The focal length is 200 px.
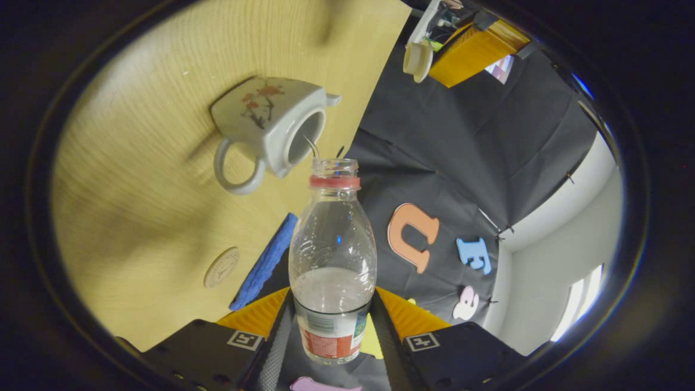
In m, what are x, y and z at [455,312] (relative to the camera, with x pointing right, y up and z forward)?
(0.658, -0.762, 0.797)

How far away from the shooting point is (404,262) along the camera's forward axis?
835mm

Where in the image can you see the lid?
(418, 60)

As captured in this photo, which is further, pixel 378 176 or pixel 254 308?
pixel 378 176

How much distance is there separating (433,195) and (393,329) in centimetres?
117.7

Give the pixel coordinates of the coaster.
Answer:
(222, 267)

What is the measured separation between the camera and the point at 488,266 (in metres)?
1.11

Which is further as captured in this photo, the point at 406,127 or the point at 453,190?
the point at 453,190

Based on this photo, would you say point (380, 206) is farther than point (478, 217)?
No

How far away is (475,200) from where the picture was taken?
129.5 centimetres

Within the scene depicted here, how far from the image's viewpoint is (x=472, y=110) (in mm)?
902

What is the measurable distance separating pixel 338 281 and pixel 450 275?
1.13 m

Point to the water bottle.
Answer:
[333, 261]

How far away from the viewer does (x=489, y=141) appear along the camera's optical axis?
941 millimetres

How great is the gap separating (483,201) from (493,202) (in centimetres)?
9.6

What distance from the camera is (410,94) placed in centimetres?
84.2

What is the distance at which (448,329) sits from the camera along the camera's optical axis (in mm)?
62

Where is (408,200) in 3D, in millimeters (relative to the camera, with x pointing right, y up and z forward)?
(336, -31, 1024)

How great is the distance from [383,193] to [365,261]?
0.89 m

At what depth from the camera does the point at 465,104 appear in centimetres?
89.3
